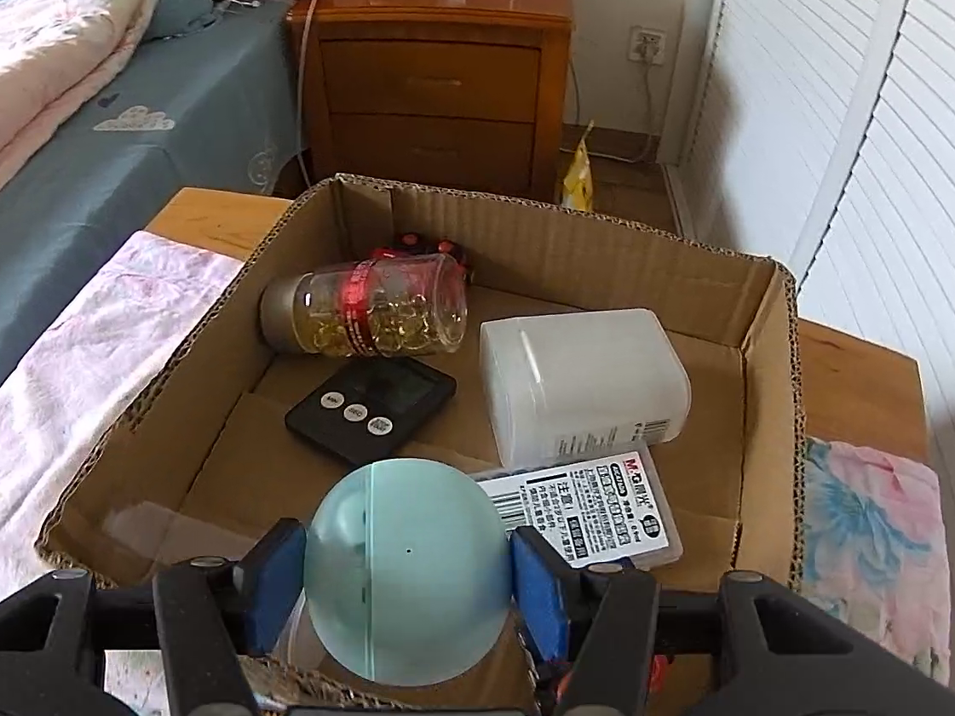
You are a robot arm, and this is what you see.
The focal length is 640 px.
Question: Now find how far the black timer @ (371, 407) is from the cardboard box @ (205, 445).
Answer: ~80 mm.

Question: I'm curious how wide the white plastic container @ (574, 384) is.
Answer: ~88 mm.

Question: Say the depth of the cardboard box.
Answer: ~286 mm.

